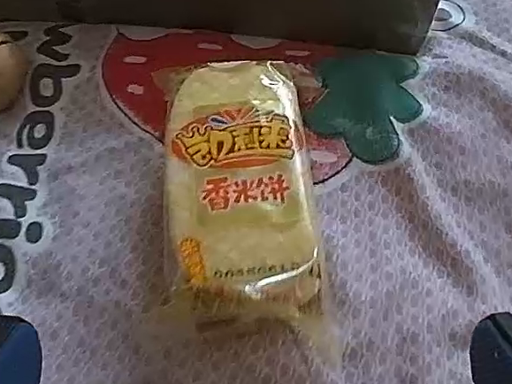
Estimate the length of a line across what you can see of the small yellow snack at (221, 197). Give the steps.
True span ≈ 3.7 cm
Opposite edges: (165, 198), (311, 196)
Apparent span = sqrt((311 - 165)^2 + (198 - 196)^2) = 146 px
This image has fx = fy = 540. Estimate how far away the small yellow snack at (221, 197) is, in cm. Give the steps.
Depth = focal length * true span / apparent span = 540 * 3.7 / 146 = 13.7 cm
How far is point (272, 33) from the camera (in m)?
0.201
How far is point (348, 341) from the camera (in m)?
0.138
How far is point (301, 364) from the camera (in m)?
0.133
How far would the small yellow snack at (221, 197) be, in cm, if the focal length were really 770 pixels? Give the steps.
Depth = focal length * true span / apparent span = 770 * 3.7 / 146 = 19.5 cm
